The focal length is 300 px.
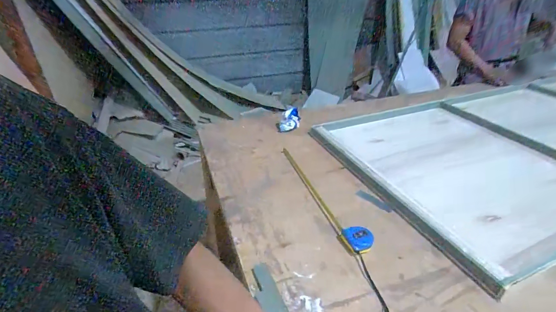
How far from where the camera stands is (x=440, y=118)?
1.313m

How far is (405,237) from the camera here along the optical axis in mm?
760

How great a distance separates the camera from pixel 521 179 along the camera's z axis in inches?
39.09

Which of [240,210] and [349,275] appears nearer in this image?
[349,275]

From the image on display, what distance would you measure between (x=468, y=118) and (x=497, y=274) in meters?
0.884

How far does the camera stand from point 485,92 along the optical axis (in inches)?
58.31

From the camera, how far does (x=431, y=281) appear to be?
25.90 inches

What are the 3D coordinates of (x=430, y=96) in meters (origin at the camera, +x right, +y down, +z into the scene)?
(0.736, -0.288, 1.472)

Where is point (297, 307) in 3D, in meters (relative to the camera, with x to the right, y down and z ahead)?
(0.039, 0.299, 0.601)

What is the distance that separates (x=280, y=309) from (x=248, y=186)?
17.00 inches

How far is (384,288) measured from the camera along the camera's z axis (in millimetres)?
651

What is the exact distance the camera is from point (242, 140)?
1238 millimetres

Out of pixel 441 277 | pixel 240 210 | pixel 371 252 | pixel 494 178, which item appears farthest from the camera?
pixel 494 178

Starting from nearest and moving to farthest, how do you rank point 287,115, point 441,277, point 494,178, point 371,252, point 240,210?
1. point 441,277
2. point 371,252
3. point 240,210
4. point 494,178
5. point 287,115

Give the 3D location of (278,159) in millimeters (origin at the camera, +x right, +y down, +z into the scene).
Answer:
(1, 14, 1089)

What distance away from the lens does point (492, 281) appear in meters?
0.618

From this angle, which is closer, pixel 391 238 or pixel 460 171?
pixel 391 238

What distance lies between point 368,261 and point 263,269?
249mm

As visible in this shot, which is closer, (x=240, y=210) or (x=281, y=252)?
(x=281, y=252)

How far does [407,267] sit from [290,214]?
314 mm

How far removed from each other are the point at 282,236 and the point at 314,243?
8.3cm

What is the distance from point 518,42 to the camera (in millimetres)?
1657

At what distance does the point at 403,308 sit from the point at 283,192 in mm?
446
